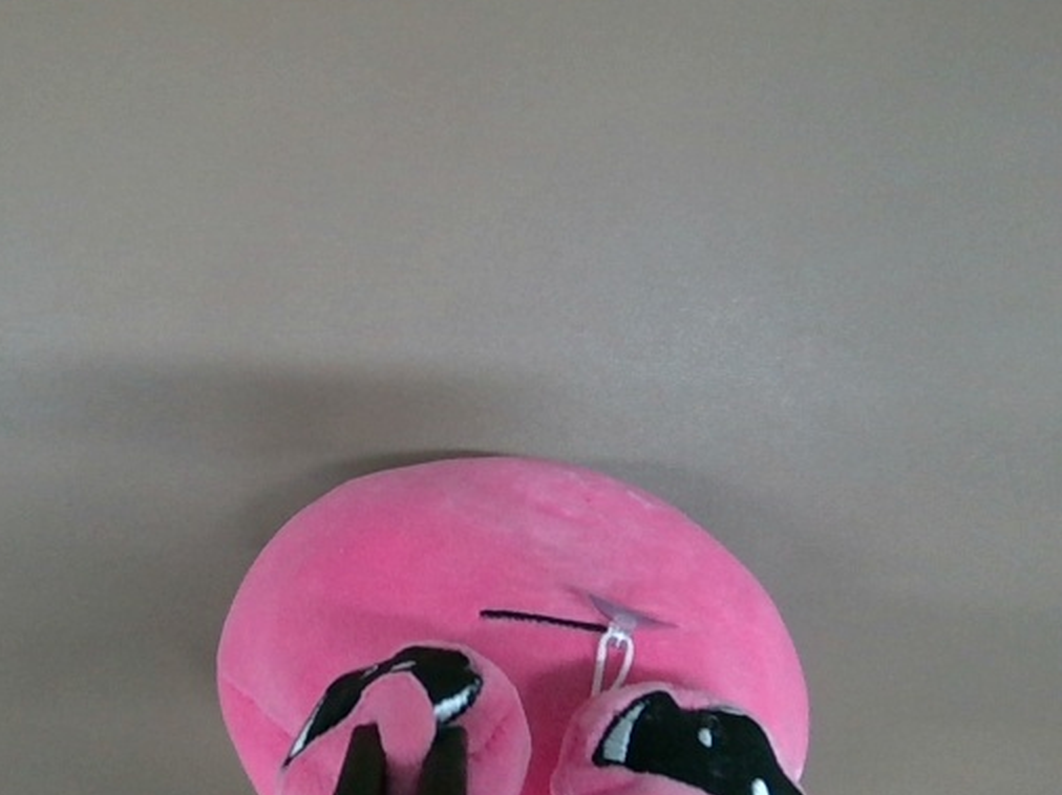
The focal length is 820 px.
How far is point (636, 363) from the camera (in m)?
0.316
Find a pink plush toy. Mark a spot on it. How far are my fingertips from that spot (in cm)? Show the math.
Where the fingertips would meet: at (409, 770), depth ≈ 16.4 cm
Pink plush toy: at (538, 607), depth ≈ 22.9 cm
Ahead = object depth - fingertip depth = 22.9 - 16.4 = 6.5 cm
Right of the fingertips ≈ 3.2 cm
Down from the fingertips ≈ -2.3 cm
Straight-line distance = √(ahead² + right² + down²) = √(6.5² + 3.2² + (-2.3)²) = 7.6 cm
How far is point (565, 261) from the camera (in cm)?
31.2
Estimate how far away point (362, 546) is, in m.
0.246
